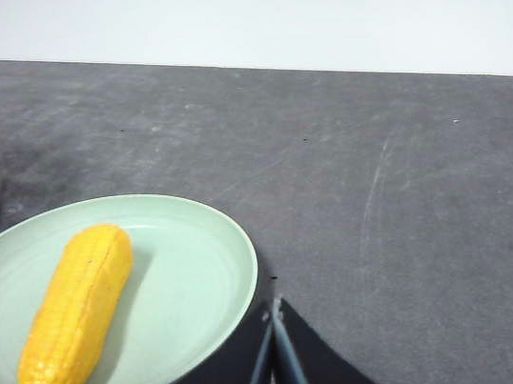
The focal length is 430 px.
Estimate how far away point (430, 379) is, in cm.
24.8
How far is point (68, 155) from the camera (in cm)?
47.9
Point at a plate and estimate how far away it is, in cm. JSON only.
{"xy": [186, 297], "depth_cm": 29.3}
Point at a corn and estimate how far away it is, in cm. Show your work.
Location: (63, 347)
Edges: (43, 303), (108, 327)
Span in the image = √((108 − 43)² + (327 − 303)²) = 69 px
Physical span ≈ 3.8 cm
Depth = focal length × physical span ÷ span in the image = 430 × 3.8 ÷ 69 = 23.7 cm
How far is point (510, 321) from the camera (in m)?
0.282
